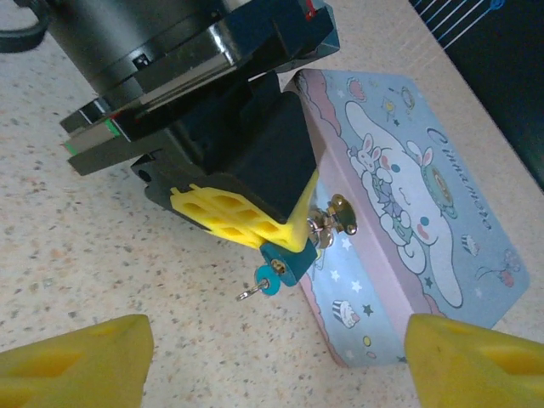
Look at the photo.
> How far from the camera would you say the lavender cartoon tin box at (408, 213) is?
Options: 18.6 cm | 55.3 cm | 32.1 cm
18.6 cm
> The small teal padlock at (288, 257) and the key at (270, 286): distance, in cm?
1.6 cm.
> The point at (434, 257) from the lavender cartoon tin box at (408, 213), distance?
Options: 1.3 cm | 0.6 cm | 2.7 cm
2.7 cm
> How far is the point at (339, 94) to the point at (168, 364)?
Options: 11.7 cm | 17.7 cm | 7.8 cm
17.7 cm
